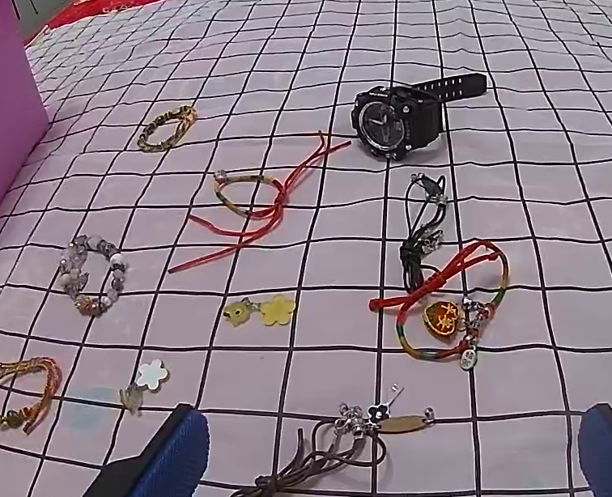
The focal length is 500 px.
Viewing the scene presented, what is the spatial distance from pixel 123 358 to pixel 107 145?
0.776 ft

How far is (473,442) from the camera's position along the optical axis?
0.209m

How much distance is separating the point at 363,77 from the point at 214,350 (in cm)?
29.4

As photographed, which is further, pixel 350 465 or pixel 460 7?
pixel 460 7

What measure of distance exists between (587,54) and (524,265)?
0.321m

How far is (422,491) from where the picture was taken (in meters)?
0.198

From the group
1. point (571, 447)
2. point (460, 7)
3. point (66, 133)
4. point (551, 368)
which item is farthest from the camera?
point (460, 7)

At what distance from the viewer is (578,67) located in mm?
419

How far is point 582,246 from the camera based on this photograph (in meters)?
0.272

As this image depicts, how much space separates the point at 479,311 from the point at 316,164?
17.2 centimetres

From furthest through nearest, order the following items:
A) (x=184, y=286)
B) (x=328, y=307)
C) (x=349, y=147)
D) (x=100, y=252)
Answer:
(x=349, y=147), (x=100, y=252), (x=184, y=286), (x=328, y=307)

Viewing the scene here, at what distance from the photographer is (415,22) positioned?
20.84 inches

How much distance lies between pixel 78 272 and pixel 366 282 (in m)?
0.206

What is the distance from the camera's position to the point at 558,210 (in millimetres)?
296

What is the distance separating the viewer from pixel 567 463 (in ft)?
0.628

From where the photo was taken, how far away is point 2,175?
41.6 centimetres

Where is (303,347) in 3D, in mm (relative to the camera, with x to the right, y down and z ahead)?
(-2, 52, 260)

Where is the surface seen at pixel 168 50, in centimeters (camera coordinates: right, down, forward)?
(-17.5, -24.1, 56.2)

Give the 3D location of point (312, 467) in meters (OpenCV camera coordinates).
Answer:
(0.000, 0.100, 0.213)

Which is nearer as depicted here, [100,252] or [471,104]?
[100,252]

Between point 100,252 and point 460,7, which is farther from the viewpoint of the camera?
point 460,7

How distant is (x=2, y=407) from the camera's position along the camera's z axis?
266 millimetres

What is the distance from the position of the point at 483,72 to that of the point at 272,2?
12.98 inches
